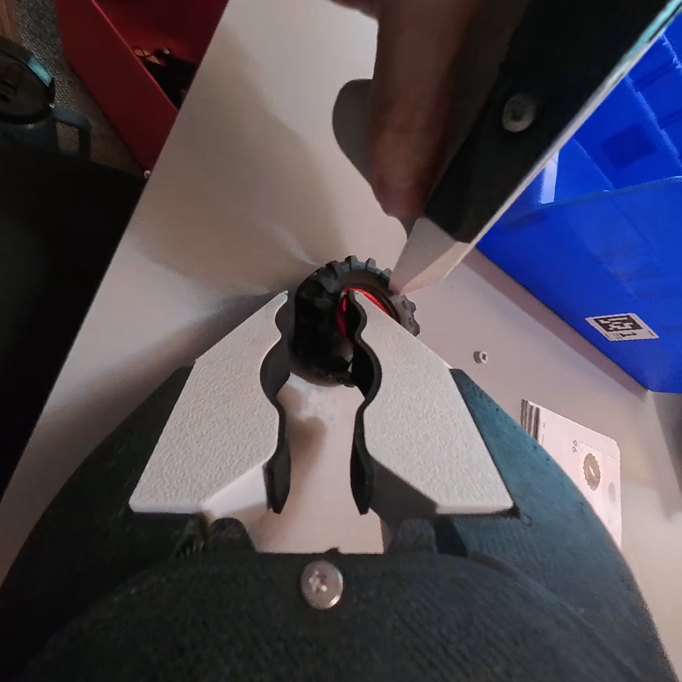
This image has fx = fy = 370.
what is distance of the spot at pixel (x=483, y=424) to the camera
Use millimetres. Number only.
81

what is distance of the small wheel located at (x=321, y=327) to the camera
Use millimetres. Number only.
143

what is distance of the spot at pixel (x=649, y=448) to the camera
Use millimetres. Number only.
352

